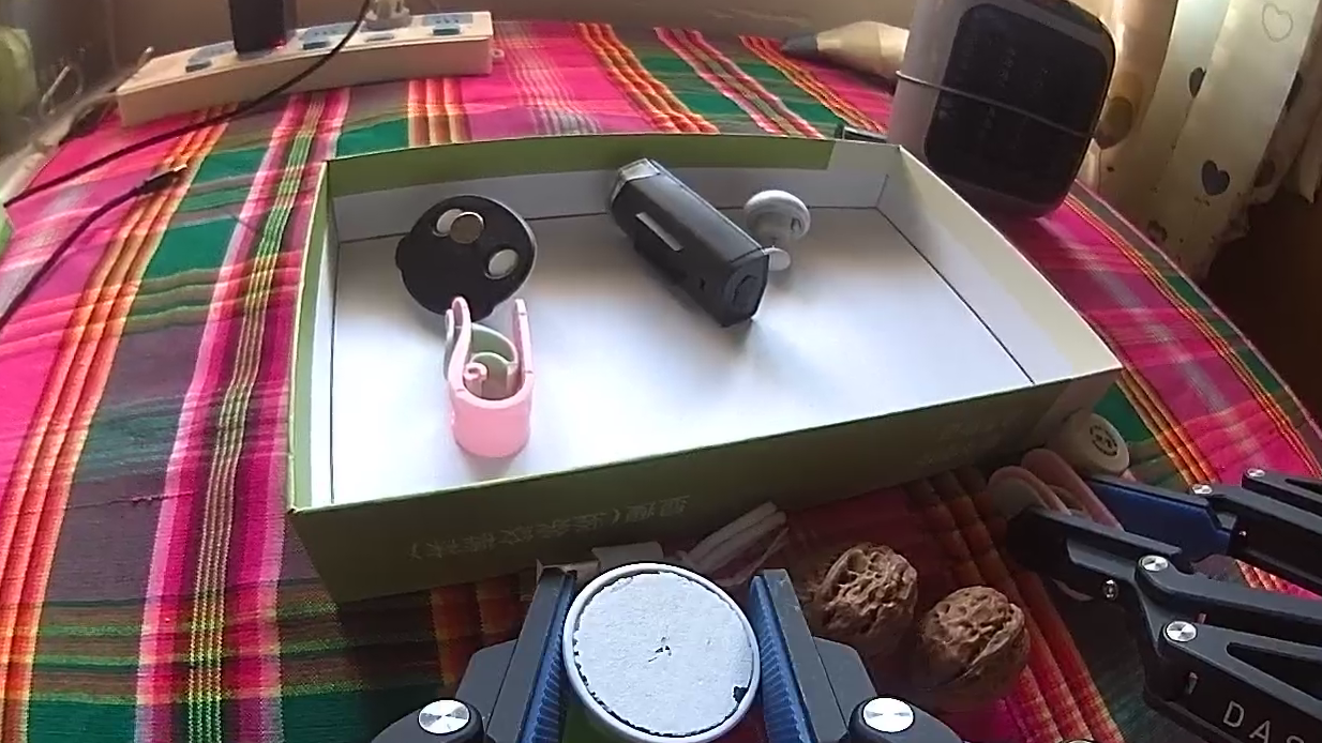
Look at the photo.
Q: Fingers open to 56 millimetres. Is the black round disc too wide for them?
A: nope
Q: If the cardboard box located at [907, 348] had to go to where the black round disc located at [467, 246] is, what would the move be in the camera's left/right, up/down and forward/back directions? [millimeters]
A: left by 146 millimetres; up by 27 millimetres; back by 31 millimetres
